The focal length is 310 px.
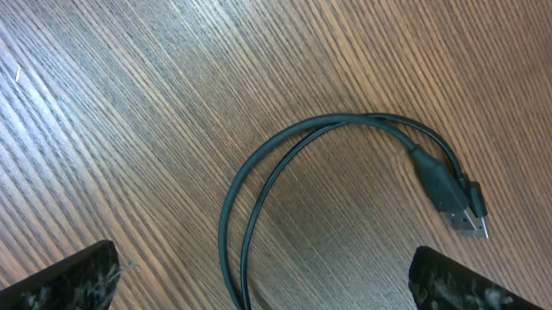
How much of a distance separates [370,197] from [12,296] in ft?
0.473

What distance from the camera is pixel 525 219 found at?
167 millimetres

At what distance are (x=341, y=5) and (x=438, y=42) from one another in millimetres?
50

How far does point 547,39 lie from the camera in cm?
14.8

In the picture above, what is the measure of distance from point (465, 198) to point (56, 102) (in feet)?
0.688

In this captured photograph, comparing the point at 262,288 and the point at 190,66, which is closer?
the point at 190,66

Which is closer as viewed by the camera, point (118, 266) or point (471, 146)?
point (118, 266)

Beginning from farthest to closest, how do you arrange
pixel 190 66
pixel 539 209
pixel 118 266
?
pixel 539 209 → pixel 190 66 → pixel 118 266

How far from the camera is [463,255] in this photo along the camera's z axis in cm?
17.0

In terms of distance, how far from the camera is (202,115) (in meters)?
0.149

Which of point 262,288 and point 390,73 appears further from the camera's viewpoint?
point 262,288

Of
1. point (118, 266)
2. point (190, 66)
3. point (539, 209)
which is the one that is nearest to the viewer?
point (118, 266)

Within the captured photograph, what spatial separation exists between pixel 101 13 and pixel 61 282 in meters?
0.122

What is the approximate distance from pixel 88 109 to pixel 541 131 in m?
0.227

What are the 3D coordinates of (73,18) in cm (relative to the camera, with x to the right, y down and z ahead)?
(-9.4, -6.4, 13.7)

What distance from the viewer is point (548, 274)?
0.174 meters

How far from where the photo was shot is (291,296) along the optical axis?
0.171 m

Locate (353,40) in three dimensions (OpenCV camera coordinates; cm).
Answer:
(3.6, -5.4, 14.5)

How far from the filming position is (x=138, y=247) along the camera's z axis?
162 millimetres

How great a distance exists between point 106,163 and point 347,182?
4.84 inches

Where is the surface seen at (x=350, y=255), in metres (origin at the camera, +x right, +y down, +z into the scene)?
(0.040, 0.054, 0.167)

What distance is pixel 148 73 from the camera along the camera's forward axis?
144mm

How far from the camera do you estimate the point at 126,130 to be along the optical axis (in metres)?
0.149
